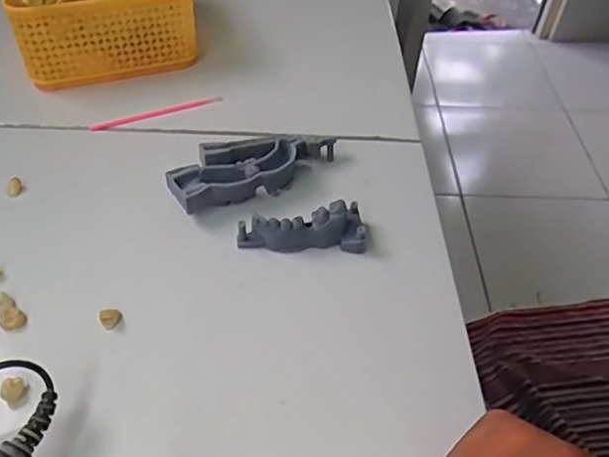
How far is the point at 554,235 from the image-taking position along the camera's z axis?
1.572m

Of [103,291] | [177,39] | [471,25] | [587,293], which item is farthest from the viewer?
[471,25]

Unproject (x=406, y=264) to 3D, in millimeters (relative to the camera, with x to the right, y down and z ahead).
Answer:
(58, 21, 323)

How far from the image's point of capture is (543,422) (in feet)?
3.431

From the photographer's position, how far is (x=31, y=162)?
1.193 feet

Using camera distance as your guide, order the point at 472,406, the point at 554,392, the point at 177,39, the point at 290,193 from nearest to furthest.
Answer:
the point at 472,406 < the point at 290,193 < the point at 177,39 < the point at 554,392

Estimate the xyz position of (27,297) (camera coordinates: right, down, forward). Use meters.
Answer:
(-0.145, 0.036, 0.295)

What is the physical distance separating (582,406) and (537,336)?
0.528 ft

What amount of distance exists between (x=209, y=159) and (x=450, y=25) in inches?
75.36

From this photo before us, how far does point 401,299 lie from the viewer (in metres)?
0.308

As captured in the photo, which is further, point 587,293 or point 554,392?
point 587,293

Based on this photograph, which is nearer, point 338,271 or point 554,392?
point 338,271

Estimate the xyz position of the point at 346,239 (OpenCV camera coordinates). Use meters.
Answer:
(0.024, 0.007, 0.324)

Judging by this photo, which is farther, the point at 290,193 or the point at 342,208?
the point at 290,193

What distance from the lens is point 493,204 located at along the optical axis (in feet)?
5.513

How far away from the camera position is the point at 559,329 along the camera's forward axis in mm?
1214

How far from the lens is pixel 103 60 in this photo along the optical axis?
0.413 meters

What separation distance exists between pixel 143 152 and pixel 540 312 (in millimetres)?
1067

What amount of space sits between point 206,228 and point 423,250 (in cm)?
12.8

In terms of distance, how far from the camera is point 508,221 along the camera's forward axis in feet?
5.436

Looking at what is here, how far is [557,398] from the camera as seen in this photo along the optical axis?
1.098 meters

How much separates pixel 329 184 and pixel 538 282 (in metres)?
1.472

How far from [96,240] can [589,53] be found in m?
1.898
